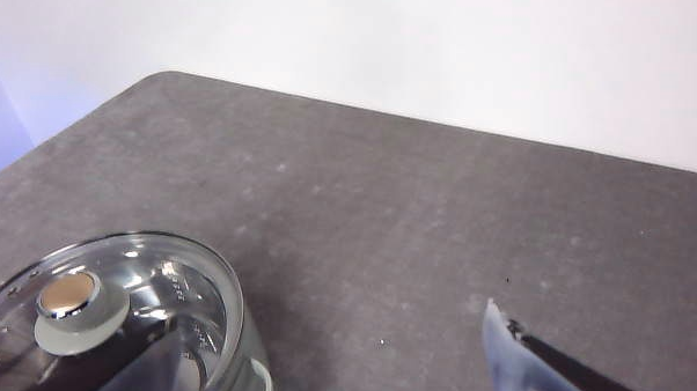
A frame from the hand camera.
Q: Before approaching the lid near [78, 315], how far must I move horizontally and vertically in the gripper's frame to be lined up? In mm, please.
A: Move the gripper 177mm to the left and 115mm down.
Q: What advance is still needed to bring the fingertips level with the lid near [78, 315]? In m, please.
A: 0.201m or so.
